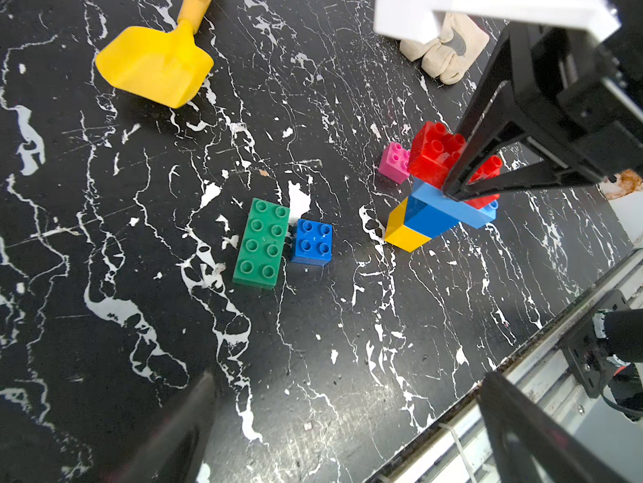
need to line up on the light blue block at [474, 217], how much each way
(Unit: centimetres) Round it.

9 cm to the right, 1 cm up

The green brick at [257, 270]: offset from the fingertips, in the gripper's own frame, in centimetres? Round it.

7 cm to the left, 3 cm down, 11 cm forward

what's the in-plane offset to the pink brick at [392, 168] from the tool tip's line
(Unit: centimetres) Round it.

5 cm to the right, 1 cm up

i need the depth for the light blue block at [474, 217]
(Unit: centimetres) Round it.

21 cm

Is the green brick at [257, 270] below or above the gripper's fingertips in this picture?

above

